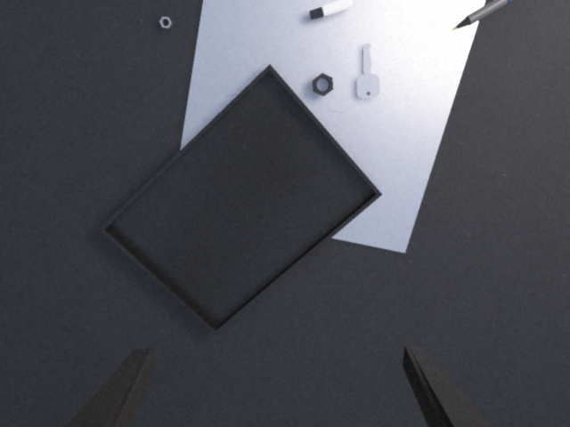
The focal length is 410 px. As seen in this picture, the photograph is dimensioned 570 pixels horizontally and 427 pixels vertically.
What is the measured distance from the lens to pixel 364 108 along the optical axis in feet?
1.38

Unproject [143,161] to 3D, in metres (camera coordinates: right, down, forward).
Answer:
(-0.150, -0.055, 0.430)

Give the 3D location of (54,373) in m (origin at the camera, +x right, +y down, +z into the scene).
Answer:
(-0.281, 0.195, 0.495)

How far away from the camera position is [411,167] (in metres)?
0.44

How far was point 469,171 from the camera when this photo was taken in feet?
1.45

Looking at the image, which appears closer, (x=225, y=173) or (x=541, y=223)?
(x=225, y=173)

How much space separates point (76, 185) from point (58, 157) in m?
0.03

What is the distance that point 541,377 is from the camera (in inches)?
20.28

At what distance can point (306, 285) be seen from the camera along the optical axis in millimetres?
473

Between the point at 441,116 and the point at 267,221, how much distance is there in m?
0.21

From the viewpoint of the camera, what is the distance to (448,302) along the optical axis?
19.05 inches

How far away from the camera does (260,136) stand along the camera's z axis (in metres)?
0.42

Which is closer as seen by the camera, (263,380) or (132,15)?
(132,15)

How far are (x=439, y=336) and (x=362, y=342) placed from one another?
0.09 meters

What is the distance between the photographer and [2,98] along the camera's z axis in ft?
1.34

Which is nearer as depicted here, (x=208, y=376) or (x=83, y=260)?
(x=83, y=260)

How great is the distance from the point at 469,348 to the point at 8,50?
605 mm
